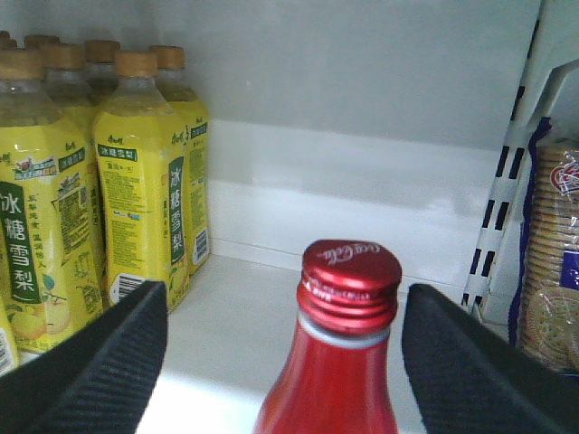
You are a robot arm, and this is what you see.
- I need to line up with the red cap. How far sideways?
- The left/right displacement of the red cap relative to the tool tip is 16 millimeters right.
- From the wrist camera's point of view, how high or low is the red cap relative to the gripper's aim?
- In the tool frame, the up-or-down offset from the tool line to the red cap is 12 millimeters up.
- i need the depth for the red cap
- Relative to the camera, the red cap sits at a depth of 114 millimeters.
